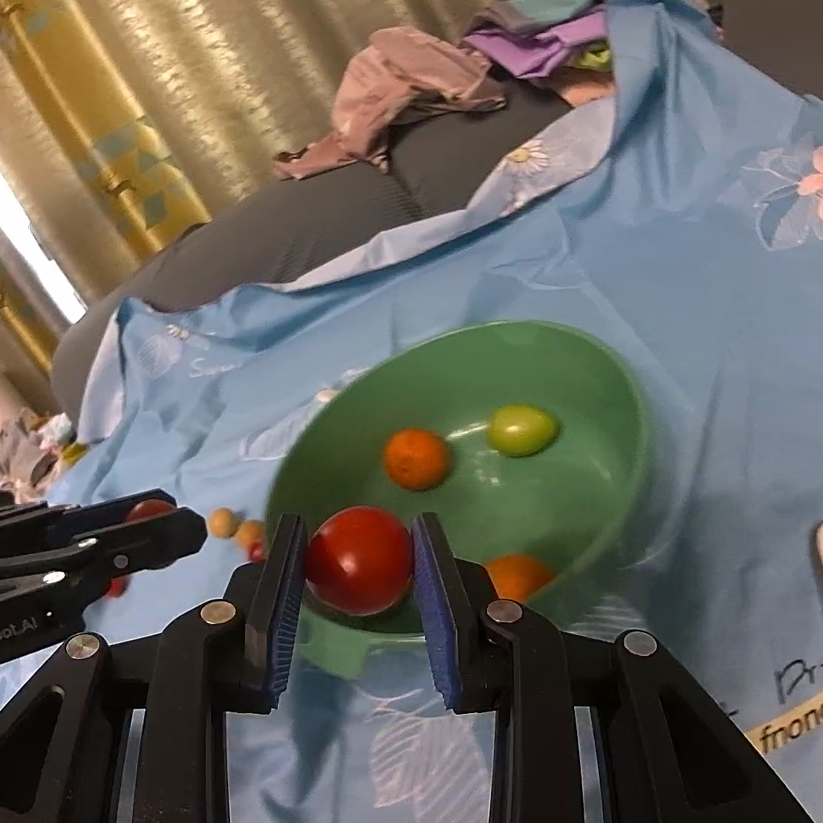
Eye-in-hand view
If the robot picked up the blue floral cloth at x=705, y=218 and carried it to the red tomato at x=359, y=564, would that object end up farther from the camera or closer to it than where it started?
Answer: Closer.
To place the green fruit at x=519, y=429 at the blue floral cloth at x=705, y=218, which direction across the image would it travel, left or right?
Answer: Right.
Suppose the green fruit at x=519, y=429 doesn't move. Would the red tomato at x=359, y=564 have to travel farther from the camera or closer to the camera to reach it?
Answer: Farther.
In image coordinates, is the blue floral cloth at x=705, y=218 located right or left of the green bowl at x=561, y=503?
Answer: Right.
in this photo, which way does the red tomato at x=359, y=564 have to slide to end up at the green bowl at x=561, y=503: right or left?
Answer: Right.
